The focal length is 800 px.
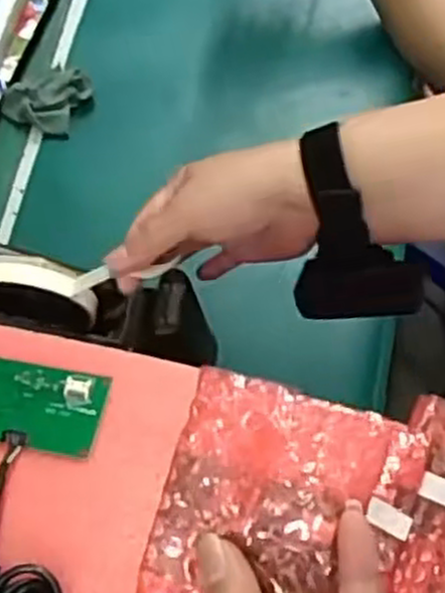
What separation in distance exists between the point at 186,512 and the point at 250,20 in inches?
21.62

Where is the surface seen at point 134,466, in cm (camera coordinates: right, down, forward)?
(-4.3, 8.3, 38.7)

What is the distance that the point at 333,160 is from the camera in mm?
430

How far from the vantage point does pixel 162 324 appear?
50.1 centimetres

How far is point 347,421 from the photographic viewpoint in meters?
0.279

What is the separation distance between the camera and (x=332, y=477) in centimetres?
27.3

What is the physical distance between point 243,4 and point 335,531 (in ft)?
1.854

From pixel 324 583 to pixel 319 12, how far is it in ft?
1.940

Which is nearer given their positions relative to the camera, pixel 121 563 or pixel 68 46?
pixel 121 563

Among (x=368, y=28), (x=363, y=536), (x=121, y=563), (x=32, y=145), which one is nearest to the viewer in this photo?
(x=363, y=536)

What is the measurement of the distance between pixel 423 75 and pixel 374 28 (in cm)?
6.5

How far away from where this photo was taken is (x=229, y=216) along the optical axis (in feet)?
1.438

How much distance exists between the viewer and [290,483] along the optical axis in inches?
10.85

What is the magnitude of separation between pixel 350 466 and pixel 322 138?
0.214m

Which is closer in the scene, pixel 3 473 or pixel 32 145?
pixel 3 473

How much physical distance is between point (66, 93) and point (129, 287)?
27.6cm

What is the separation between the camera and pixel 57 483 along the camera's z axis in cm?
38.3

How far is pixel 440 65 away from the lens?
71.4cm

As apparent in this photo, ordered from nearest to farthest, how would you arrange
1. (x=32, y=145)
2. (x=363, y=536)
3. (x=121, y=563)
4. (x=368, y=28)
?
1. (x=363, y=536)
2. (x=121, y=563)
3. (x=32, y=145)
4. (x=368, y=28)

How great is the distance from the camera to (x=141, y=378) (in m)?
0.411

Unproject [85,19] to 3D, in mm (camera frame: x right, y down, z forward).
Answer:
(-116, -232, 699)

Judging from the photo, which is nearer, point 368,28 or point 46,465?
point 46,465

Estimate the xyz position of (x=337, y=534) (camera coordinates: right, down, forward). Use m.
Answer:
(0.040, 0.082, 0.271)
